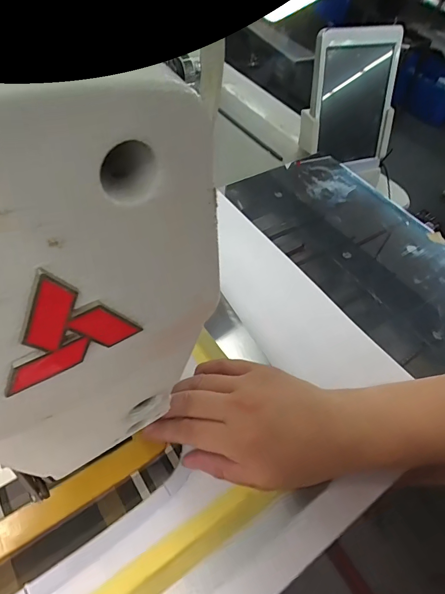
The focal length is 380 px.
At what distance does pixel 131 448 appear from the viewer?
0.894ft

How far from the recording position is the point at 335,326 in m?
0.36

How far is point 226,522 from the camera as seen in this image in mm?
252

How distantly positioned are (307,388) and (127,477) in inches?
5.51

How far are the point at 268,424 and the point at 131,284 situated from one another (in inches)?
6.77

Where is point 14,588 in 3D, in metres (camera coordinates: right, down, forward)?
(-0.121, 0.170, 0.222)

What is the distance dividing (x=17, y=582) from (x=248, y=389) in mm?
177

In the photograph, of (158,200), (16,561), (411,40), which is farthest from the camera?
(411,40)

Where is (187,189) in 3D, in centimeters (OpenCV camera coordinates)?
(-0.9, -2.6, 9.3)

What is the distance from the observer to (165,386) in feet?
0.60

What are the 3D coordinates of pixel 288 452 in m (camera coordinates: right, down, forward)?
(0.042, 0.099, 0.242)

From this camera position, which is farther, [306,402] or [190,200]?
[306,402]

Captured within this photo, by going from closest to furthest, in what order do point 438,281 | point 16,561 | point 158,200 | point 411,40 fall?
point 158,200 → point 16,561 → point 438,281 → point 411,40

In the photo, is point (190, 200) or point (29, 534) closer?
point (190, 200)

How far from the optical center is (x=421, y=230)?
442mm

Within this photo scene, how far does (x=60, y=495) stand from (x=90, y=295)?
0.22 m

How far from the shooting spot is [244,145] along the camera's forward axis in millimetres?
563

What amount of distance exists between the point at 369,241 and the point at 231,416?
0.29 m

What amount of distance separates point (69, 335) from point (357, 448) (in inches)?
8.51

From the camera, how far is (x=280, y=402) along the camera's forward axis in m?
0.25

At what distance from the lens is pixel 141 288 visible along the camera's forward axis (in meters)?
0.11

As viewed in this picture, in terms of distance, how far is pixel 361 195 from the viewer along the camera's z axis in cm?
47.9
